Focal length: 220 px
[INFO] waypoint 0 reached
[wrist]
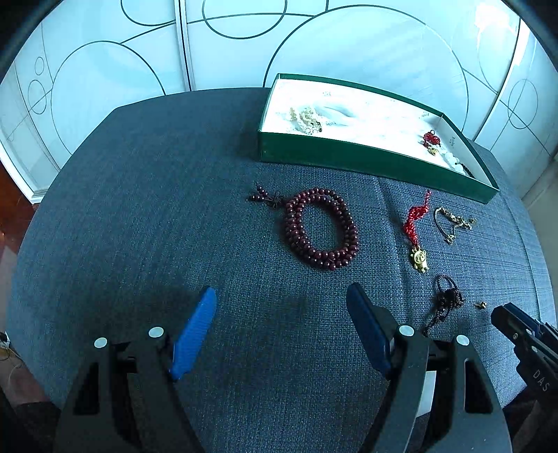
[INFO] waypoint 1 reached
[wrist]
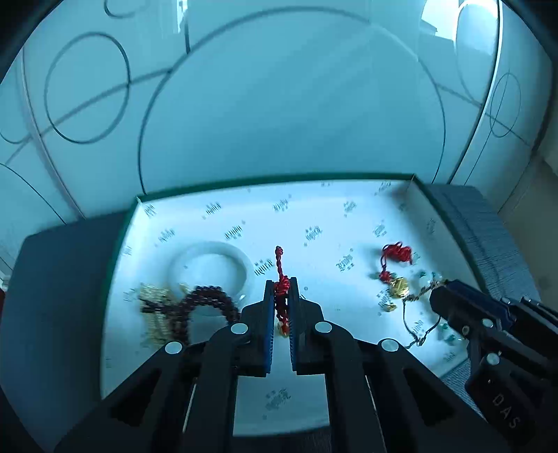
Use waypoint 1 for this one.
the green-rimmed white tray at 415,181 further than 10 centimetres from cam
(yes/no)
yes
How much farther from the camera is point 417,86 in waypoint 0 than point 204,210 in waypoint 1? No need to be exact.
8 centimetres
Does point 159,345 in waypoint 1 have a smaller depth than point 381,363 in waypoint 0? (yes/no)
no
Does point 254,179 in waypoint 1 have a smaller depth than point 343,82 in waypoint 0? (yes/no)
yes
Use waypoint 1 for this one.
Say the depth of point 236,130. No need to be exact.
22 centimetres
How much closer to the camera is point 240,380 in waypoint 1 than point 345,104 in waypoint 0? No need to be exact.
17 centimetres
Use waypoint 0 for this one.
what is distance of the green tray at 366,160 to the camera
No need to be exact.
19 centimetres
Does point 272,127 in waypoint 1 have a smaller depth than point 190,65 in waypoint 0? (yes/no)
yes
